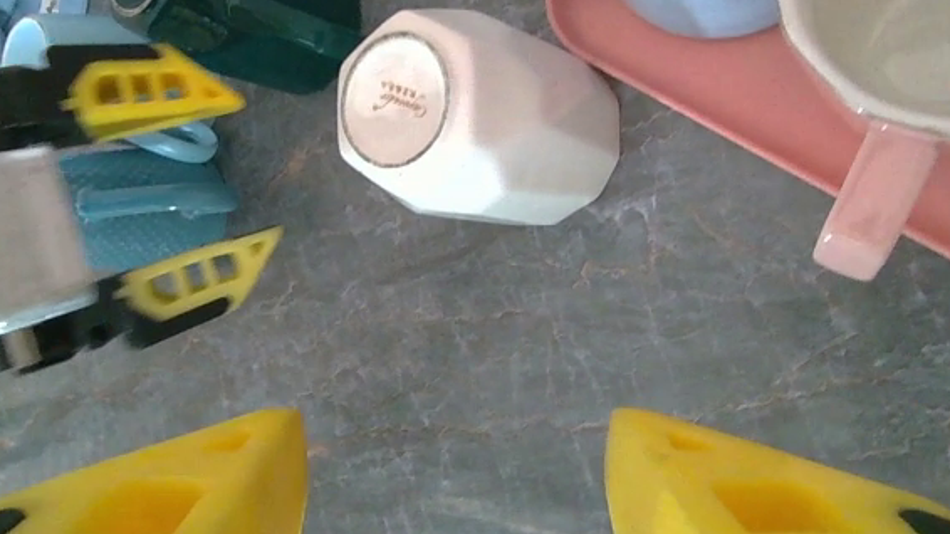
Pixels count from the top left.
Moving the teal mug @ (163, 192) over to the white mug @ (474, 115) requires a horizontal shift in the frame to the right.
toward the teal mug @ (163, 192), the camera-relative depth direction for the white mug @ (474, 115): farther
